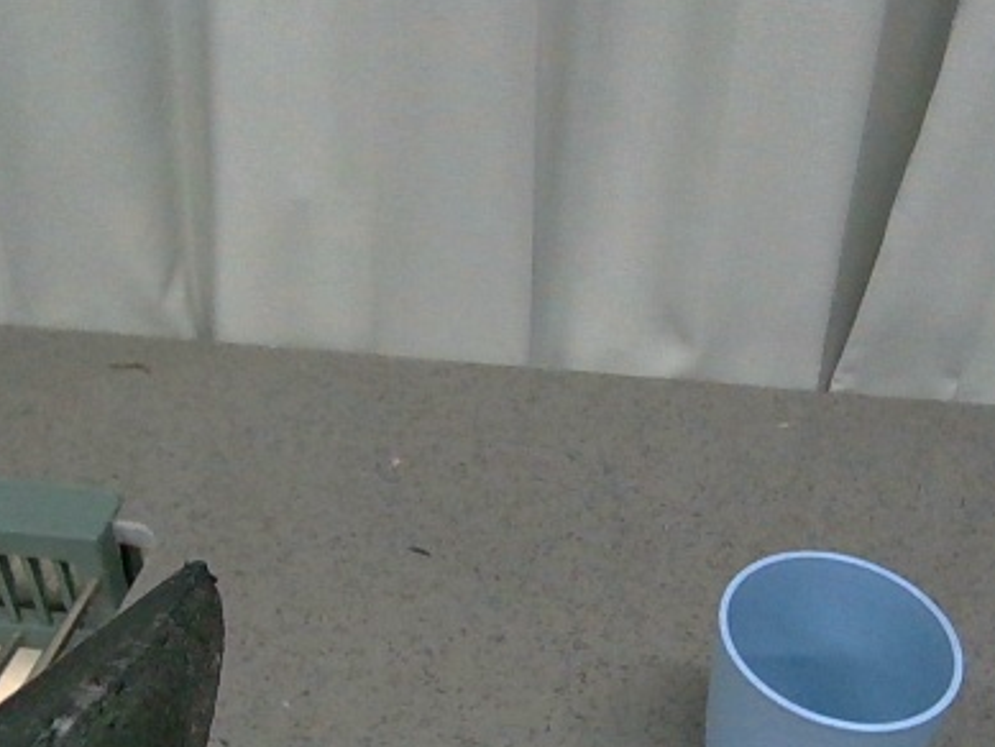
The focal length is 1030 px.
1. How far is the fingertip position from the cup?
1. 118.9 centimeters
2. 60.8 centimeters
3. 31.1 centimeters
3. 31.1 centimeters
